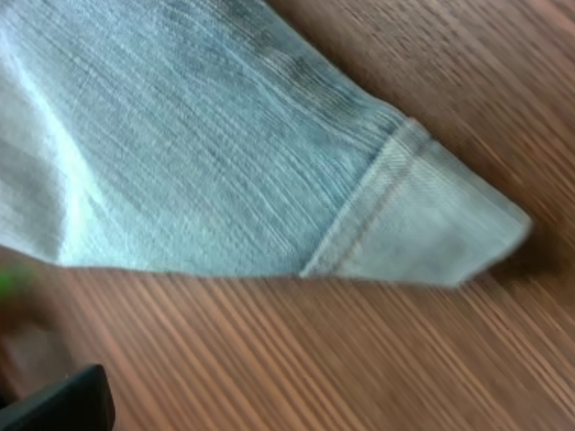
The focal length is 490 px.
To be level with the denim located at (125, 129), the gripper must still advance 96 millimetres.
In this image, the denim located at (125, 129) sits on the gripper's left.
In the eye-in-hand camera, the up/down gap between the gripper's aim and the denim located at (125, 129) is 26 millimetres up.
